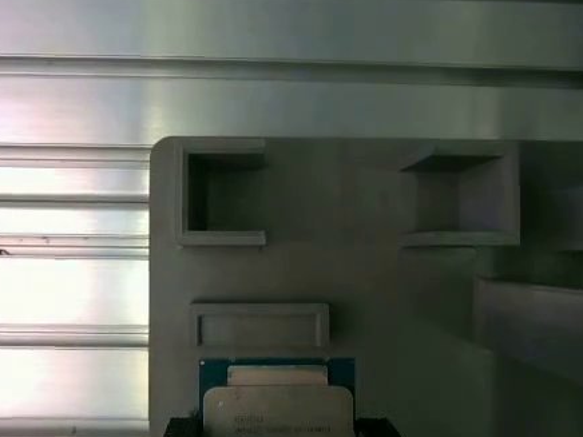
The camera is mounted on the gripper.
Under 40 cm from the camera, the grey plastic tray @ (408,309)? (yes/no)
Yes
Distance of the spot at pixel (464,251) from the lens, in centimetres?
23.7 cm
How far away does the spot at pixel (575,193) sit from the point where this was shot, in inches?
8.9 in
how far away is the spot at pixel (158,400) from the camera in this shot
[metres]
0.218 m
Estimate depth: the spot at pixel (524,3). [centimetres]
25.1 cm
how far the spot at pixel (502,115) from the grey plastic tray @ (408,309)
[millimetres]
97 mm
